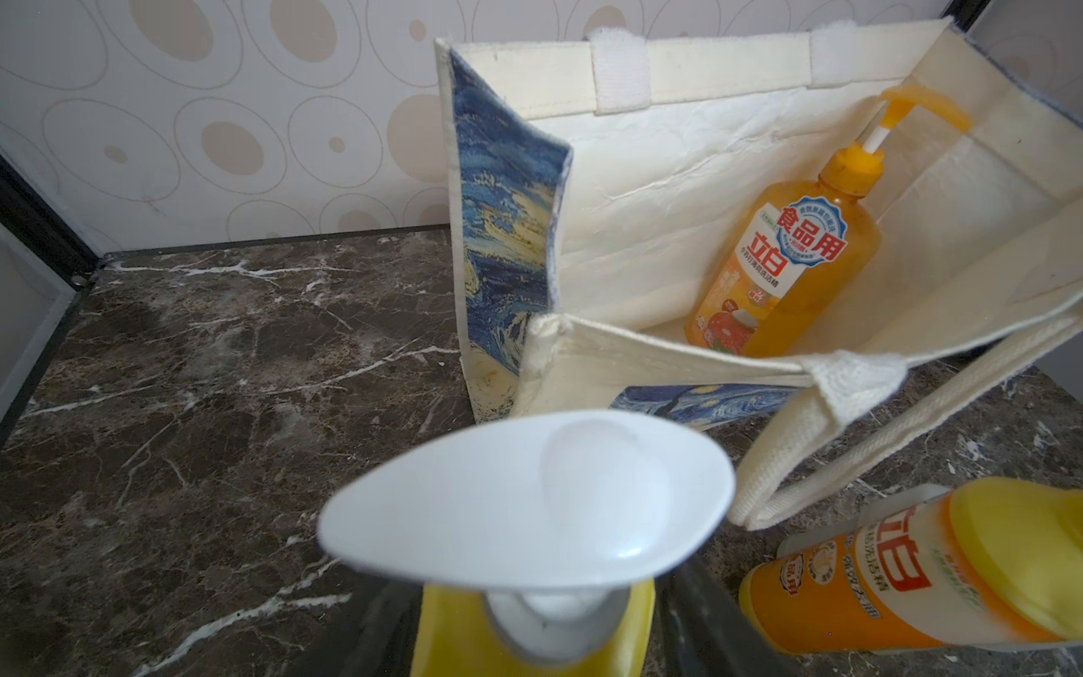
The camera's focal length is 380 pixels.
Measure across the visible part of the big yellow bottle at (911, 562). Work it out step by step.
Physical size ≈ 6.3 cm
Edges: (910, 508), (913, 648)
Size in pixels = √((913 − 910)² + (648 − 508)²) = 140 px
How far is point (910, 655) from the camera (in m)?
0.29
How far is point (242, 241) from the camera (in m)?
0.51
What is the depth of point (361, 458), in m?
0.34
